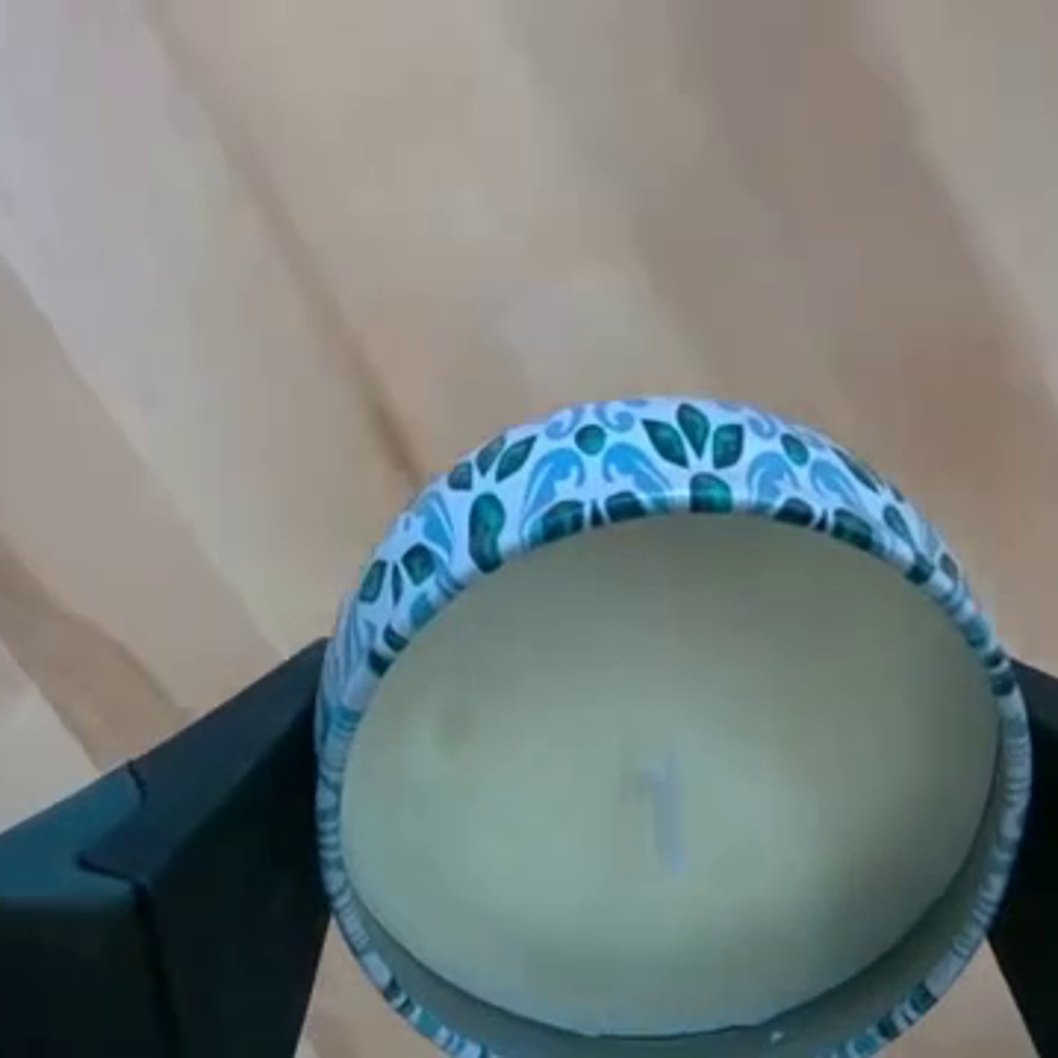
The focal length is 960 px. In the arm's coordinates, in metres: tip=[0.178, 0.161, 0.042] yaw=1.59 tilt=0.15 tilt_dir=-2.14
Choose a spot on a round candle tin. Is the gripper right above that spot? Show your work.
Round candle tin: pixel (661, 797)
Where the gripper would land: (658, 690)
Offset right in the picture ~ 0.001 m
Offset up in the picture ~ 0.001 m
Picture right, in the arm's axes = (cos(yaw), sin(yaw)) = (cos(1.59), sin(1.59)) = (-0.019, 1.000)
Picture up, in the arm's axes = (-sin(yaw), cos(yaw)) = (-1.000, -0.019)
Move = offset right * picture right + offset up * picture up = 0.001 * (-0.019, 1.000) + 0.001 * (-1.000, -0.019) = (-0.001, 0.001) m
Target = tip + move = (0.178, 0.161) + (-0.001, 0.001) = (0.177, 0.162) m
Distance to move = sqrt((-0.001)**2 + 0.001**2) = 0.001 m
Lined up (within 0.02 m)? 0.001 < 0.02, so yes
